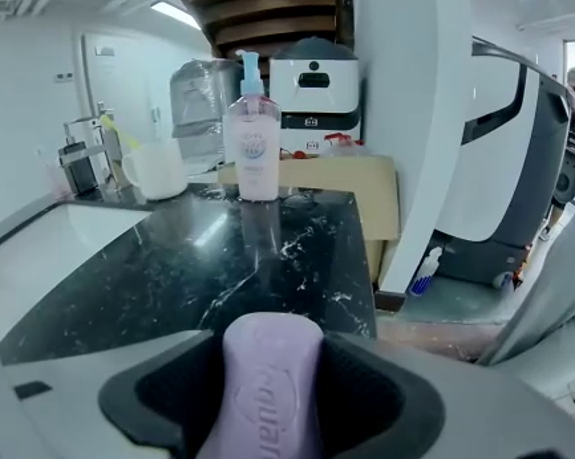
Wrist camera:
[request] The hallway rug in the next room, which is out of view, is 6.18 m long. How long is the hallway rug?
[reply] 6.18 m
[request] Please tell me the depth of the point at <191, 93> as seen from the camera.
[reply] 109.4 centimetres
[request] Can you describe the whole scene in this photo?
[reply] A gripper holds a pinkish-purple object with raised lettering in front of a glossy black countertop with white veins. A pump bottle of pink liquid and a white mug stand on the counter beside a white basin. Behind them are a cardboard box, white and dark machines, a door and the underside of some wooden stairs.
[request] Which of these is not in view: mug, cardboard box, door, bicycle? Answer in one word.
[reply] Bicycle
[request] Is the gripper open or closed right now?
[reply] It is closed around an object.
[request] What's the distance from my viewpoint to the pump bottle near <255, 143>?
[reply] 24.1 centimetres
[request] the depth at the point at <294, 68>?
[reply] 91.4 centimetres
